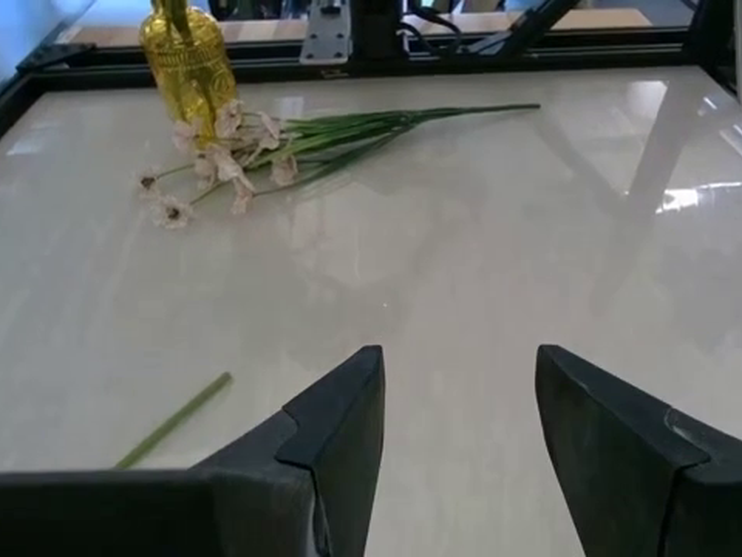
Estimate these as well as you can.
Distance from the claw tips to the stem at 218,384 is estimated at 0.21 m.
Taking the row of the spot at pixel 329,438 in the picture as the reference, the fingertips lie above it.
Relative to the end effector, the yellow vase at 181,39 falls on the left.
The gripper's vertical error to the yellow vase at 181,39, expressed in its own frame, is 0.10 m up.
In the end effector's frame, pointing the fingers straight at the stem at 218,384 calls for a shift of 0.12 m left and 0.10 m down.
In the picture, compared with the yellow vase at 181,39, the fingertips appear lower.
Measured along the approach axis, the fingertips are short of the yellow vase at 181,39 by 0.32 m.
